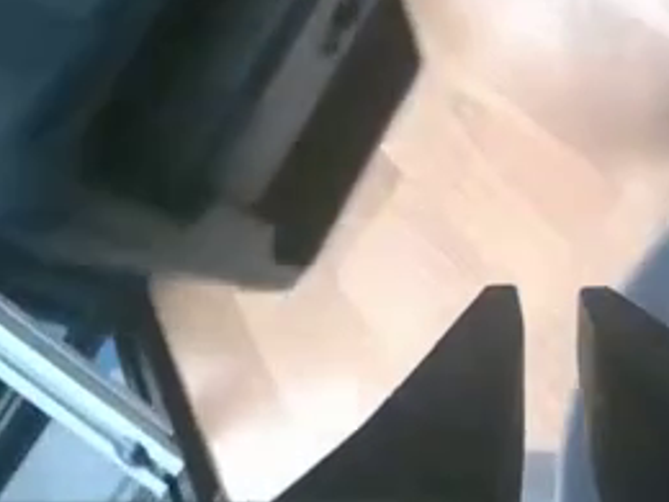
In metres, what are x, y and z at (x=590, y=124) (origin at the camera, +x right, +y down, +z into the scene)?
(0.084, -0.041, 0.263)

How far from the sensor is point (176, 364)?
1.365ft

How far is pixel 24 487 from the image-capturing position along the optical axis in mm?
480

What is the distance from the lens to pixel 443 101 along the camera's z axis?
0.324 metres

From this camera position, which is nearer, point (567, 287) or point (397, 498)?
point (397, 498)

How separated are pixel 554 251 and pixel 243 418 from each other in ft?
0.530

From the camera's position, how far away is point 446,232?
0.301 meters

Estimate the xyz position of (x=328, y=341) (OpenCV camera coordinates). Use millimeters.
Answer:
(-1, 35, 334)

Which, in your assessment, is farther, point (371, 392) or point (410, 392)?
point (371, 392)

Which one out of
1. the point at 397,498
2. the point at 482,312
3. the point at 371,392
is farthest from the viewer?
the point at 371,392

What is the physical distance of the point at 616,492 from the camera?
0.283 ft

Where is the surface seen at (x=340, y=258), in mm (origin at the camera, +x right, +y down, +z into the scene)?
(4, 3, 344)

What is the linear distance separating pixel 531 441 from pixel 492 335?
17.0cm

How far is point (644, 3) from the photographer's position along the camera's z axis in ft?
0.850

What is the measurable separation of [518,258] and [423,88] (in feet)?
0.321

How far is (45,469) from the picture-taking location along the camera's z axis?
46.8 centimetres

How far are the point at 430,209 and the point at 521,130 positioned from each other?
0.046 metres

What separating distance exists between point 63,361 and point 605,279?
9.91 inches

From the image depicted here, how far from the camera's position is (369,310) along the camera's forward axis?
322 mm

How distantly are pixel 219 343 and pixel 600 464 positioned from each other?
12.30 inches

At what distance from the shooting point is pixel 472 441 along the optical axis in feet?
0.218

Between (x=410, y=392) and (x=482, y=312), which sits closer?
(x=410, y=392)

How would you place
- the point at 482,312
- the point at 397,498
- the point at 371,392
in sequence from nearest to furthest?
the point at 397,498
the point at 482,312
the point at 371,392
